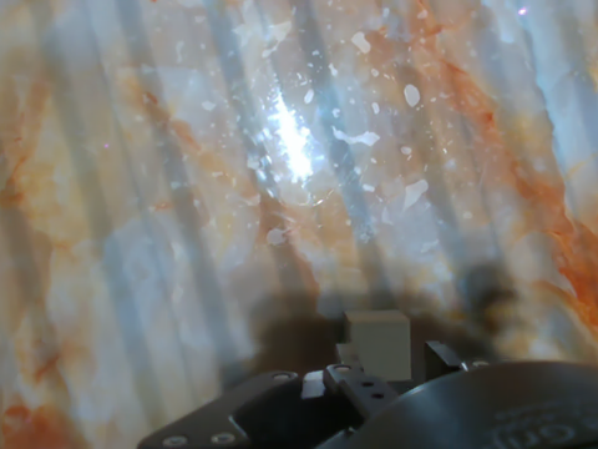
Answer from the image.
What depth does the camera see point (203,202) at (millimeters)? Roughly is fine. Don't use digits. three hundred four millimetres
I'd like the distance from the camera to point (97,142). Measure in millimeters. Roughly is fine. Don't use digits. three hundred three millimetres
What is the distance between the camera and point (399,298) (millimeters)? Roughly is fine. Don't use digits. three hundred seven millimetres
